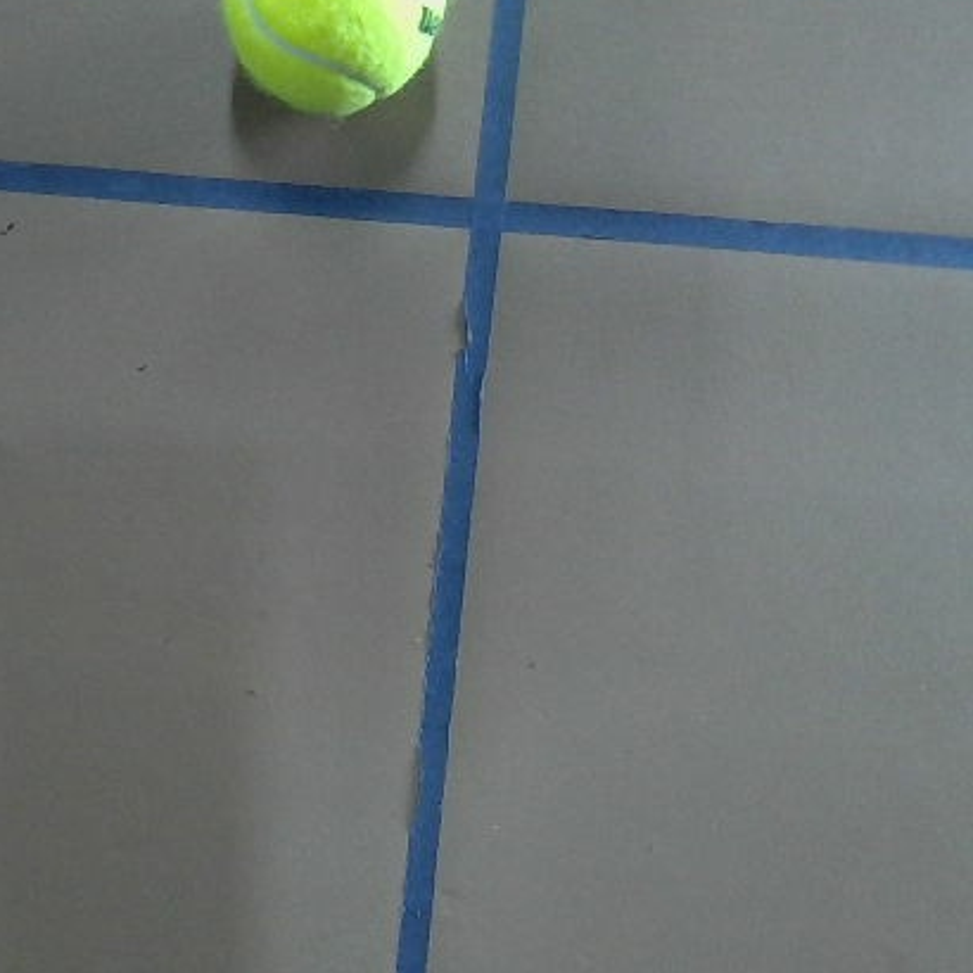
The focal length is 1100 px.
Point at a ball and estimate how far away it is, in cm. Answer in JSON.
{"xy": [326, 41], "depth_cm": 30.7}
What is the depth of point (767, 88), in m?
0.355
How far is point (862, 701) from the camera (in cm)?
36.2
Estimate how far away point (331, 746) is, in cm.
37.0
